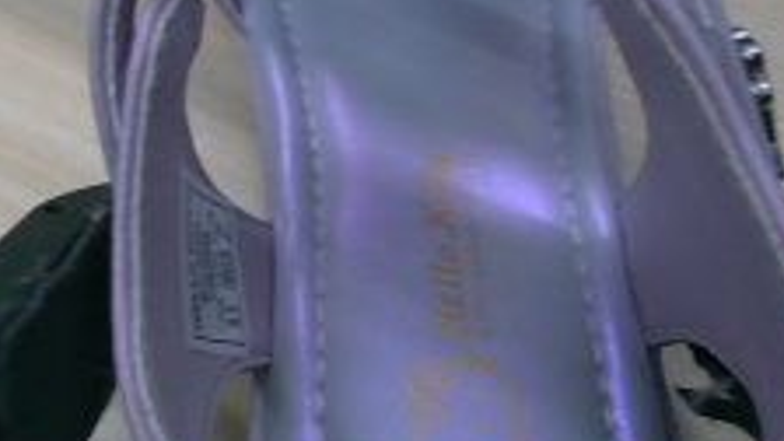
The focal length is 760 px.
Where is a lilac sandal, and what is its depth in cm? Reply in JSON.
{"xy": [453, 299], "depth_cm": 10.3}
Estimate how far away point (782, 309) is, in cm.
6.6
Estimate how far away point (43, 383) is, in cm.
6.6
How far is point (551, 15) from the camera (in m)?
0.123
